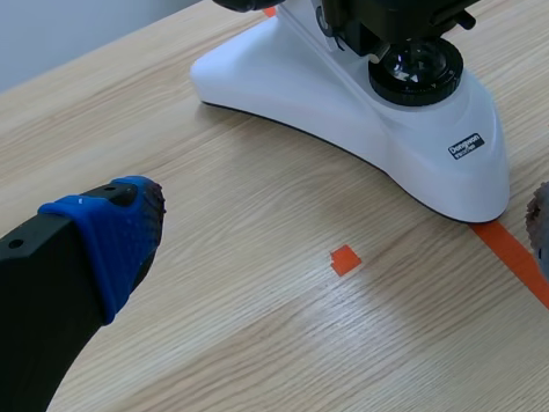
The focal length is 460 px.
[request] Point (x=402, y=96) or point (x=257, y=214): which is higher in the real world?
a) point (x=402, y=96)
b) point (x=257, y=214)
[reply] a
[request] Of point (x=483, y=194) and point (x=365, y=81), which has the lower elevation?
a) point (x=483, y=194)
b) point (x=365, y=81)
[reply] a
